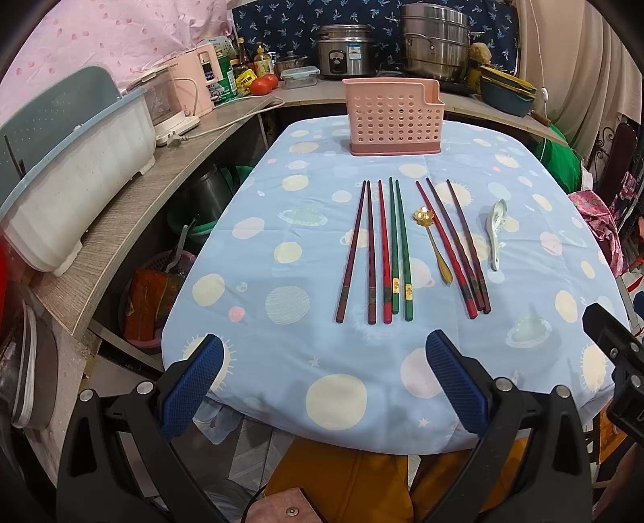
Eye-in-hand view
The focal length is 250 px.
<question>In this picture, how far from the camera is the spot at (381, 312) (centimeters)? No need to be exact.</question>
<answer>It's about 24cm away.</answer>
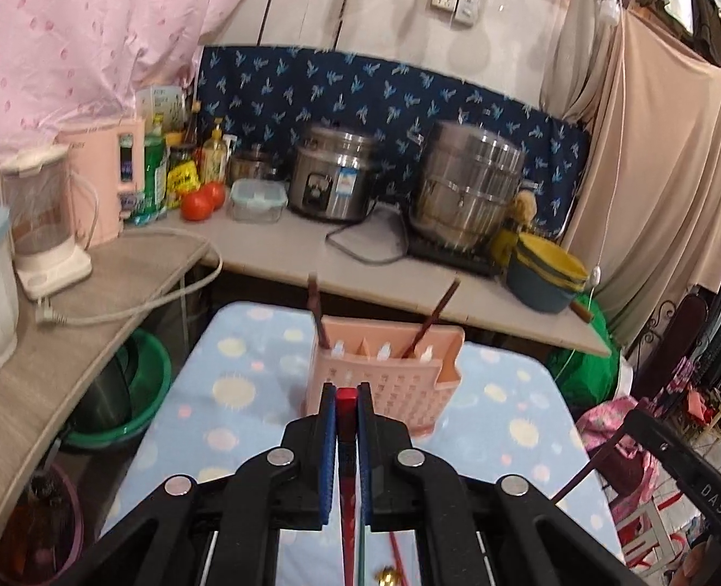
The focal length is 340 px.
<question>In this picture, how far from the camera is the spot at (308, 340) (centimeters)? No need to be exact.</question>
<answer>It's about 56cm away.</answer>
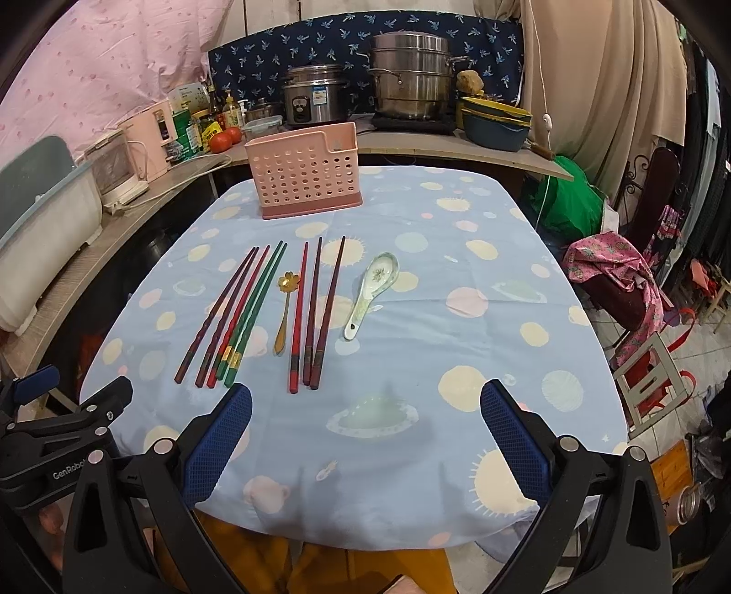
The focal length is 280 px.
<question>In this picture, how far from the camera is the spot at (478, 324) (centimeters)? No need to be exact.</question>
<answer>It's about 29cm away.</answer>
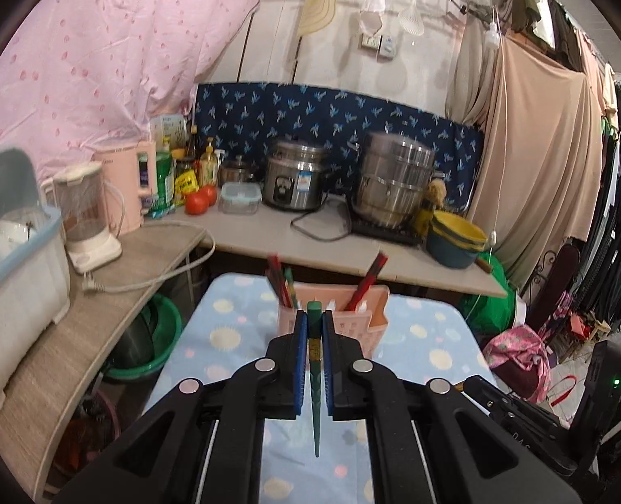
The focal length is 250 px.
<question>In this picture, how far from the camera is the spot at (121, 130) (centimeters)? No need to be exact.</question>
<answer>It's about 58cm away.</answer>
